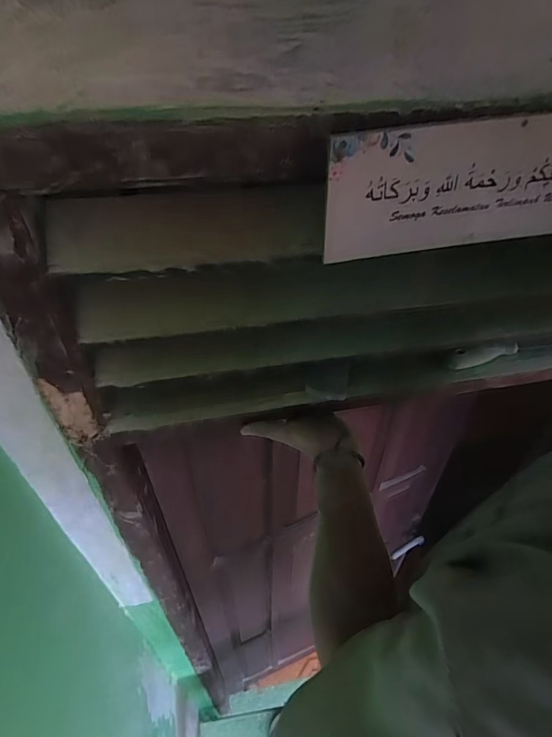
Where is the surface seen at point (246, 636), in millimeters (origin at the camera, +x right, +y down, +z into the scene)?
(-103, 934, 1418)

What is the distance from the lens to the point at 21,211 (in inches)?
13.45

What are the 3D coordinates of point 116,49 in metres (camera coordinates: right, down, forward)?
(-0.097, -0.190, 0.290)

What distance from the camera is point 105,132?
1.045 ft

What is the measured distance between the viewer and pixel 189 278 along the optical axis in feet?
1.348

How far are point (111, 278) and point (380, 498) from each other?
980mm

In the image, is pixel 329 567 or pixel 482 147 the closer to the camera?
pixel 482 147

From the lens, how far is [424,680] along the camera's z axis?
125mm

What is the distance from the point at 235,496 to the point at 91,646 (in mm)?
364

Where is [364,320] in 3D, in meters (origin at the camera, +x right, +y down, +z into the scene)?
(0.094, -0.047, 0.483)

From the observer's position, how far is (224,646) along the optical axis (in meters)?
1.331

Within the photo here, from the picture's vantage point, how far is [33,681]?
501 mm

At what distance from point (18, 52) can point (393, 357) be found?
1.371 feet

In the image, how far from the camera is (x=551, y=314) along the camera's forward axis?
0.534m

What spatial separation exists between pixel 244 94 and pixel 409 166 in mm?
141

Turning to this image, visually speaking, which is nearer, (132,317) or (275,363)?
(132,317)

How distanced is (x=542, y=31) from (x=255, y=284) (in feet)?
0.890

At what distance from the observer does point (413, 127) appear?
355 millimetres

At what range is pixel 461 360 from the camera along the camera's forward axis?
1.805ft

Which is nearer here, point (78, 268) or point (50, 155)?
point (50, 155)

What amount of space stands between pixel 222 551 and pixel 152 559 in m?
0.303

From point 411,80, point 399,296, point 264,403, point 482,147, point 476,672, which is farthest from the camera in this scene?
point 264,403

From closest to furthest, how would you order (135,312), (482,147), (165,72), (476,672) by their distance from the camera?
(476,672), (165,72), (482,147), (135,312)
